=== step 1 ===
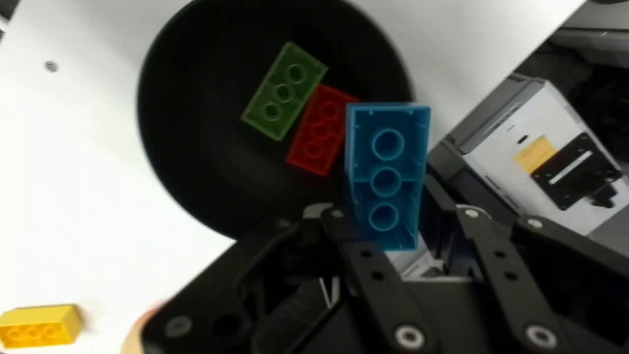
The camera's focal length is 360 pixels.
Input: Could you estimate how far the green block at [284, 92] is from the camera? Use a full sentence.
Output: From the viewpoint of this photo, the green block at [284, 92] is 256 mm away.
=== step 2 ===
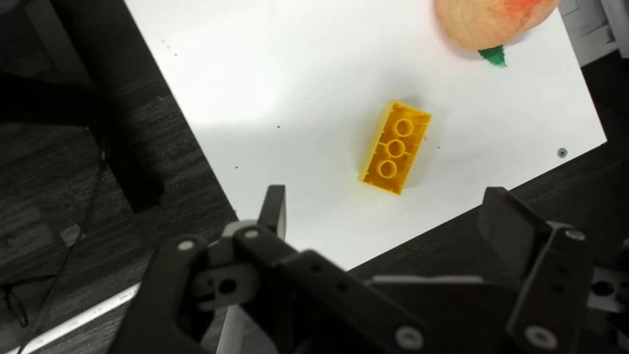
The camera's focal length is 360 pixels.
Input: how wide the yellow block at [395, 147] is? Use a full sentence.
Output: The span of the yellow block at [395, 147] from edge to edge is 35 mm.
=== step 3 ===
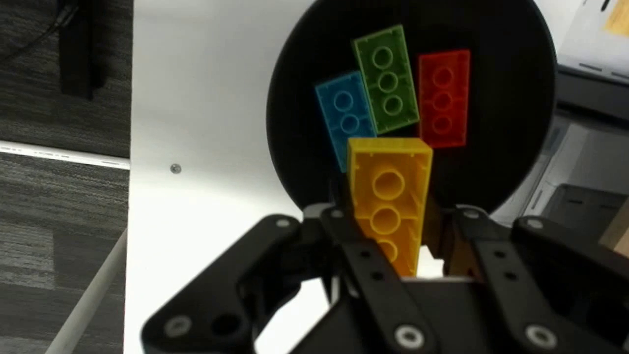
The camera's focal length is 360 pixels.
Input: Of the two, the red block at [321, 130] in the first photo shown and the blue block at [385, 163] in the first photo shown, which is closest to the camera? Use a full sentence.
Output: Between the red block at [321, 130] in the first photo shown and the blue block at [385, 163] in the first photo shown, the one that comes first in depth is the blue block.
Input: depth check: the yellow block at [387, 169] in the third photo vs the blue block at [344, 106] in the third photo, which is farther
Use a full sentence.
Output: Of the yellow block at [387, 169] in the third photo and the blue block at [344, 106] in the third photo, the one farther from the camera is the blue block.
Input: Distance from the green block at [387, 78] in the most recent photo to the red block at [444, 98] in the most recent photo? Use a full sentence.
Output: The direct distance between the red block at [444, 98] in the most recent photo and the green block at [387, 78] in the most recent photo works out to 39 mm.
